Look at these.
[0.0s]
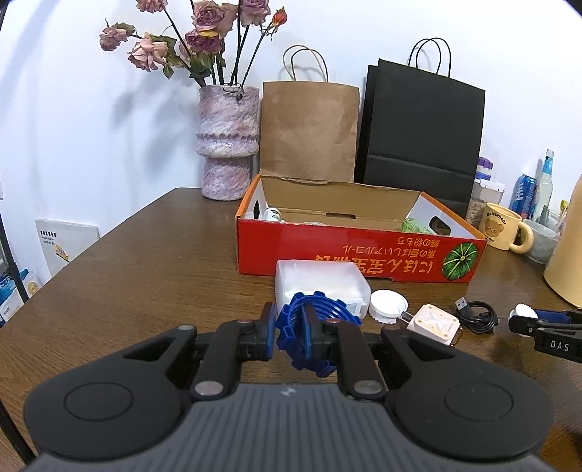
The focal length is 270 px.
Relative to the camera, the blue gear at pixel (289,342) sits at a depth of 13.6 cm.
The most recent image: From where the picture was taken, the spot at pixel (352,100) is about 49.9 cm away.
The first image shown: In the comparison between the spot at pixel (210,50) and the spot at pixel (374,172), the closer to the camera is the spot at pixel (210,50).
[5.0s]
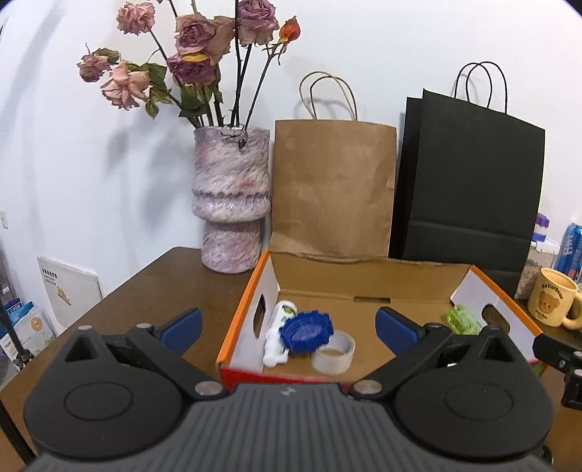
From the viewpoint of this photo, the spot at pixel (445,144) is 33.1 cm away.
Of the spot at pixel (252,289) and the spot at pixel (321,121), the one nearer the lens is the spot at pixel (252,289).
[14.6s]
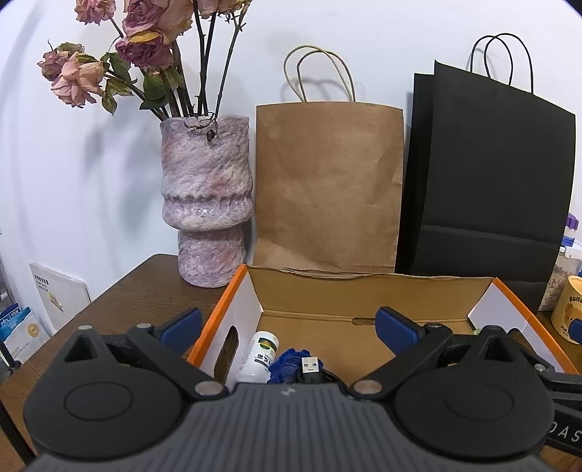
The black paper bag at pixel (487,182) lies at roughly 25.8 cm from the camera.
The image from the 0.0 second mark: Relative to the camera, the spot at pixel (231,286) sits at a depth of 29.4 cm.
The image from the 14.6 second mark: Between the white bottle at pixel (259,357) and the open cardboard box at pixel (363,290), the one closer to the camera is the white bottle.
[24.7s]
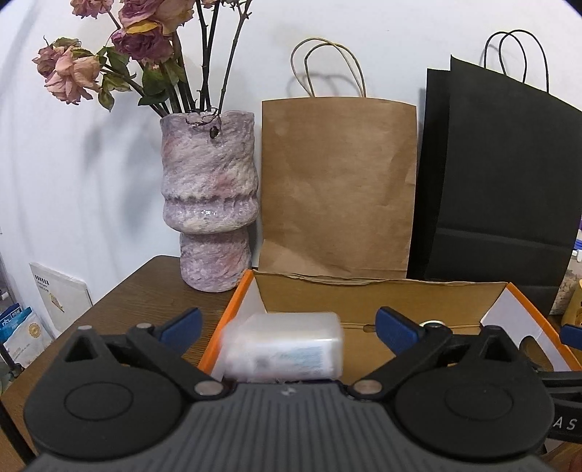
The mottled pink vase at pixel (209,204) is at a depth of 30.8 cm.
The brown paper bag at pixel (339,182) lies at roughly 32.3 cm from the camera.
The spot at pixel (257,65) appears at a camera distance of 34.1 cm.
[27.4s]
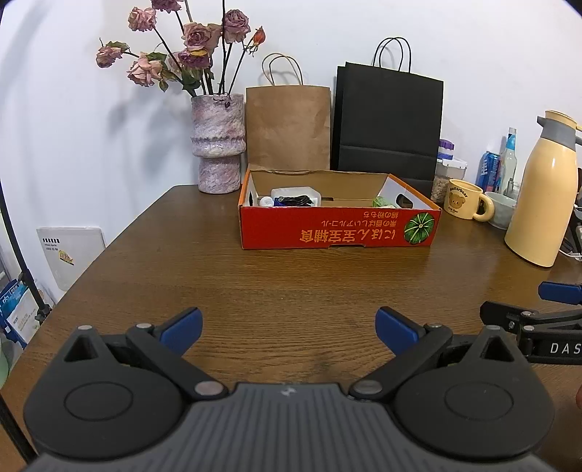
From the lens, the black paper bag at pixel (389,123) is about 55.4 cm away.
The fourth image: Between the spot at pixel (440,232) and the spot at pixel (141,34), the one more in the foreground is the spot at pixel (141,34).
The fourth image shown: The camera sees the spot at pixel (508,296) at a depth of 25.4 cm.
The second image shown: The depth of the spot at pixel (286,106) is 45.1 cm.
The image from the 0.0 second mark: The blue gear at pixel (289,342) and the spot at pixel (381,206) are 43.3 cm apart.
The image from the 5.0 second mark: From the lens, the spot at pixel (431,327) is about 9.4 cm away.
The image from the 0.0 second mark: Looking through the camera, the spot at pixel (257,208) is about 40.8 cm away.
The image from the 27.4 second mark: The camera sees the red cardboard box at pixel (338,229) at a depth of 40.1 cm.
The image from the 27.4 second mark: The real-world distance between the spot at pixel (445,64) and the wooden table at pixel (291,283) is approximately 74.5 cm.
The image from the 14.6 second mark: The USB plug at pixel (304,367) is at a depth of 18.2 cm.
